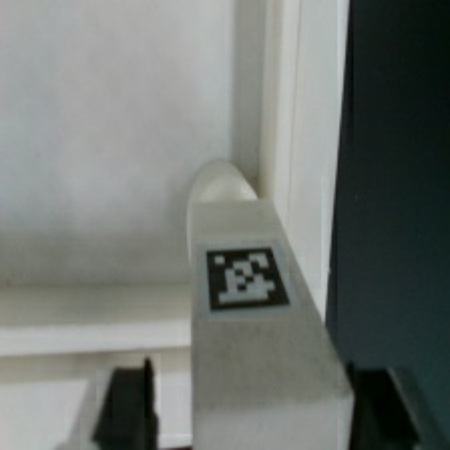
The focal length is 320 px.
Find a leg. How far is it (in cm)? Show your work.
Position in the image: (252, 302)
Edge pixels: (193, 323), (319, 321)
Size in pixels = sqrt((319 - 193)**2 + (323 - 321)**2) = 126 px
Physical size ~ 3.1 cm
Depth = focal length * physical size / size in pixels = 320 * 3.1 / 126 = 7.9 cm
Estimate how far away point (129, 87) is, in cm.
14.5
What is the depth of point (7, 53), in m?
0.134
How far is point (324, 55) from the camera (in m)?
0.131
